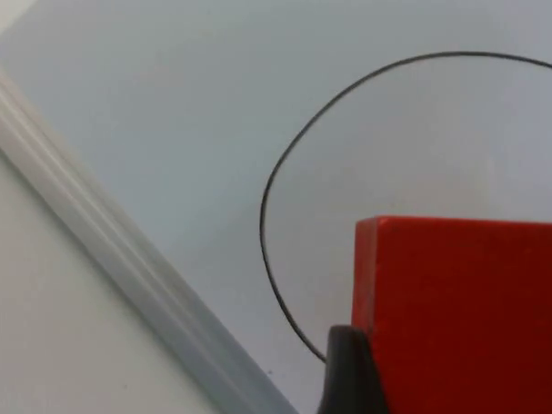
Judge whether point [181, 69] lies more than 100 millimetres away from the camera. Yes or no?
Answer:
yes
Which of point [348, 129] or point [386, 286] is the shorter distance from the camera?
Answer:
point [386, 286]
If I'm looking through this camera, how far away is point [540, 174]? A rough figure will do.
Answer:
174 millimetres
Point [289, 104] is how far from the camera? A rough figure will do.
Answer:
181 millimetres
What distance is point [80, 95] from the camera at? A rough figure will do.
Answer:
186 millimetres
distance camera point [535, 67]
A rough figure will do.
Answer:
177 millimetres
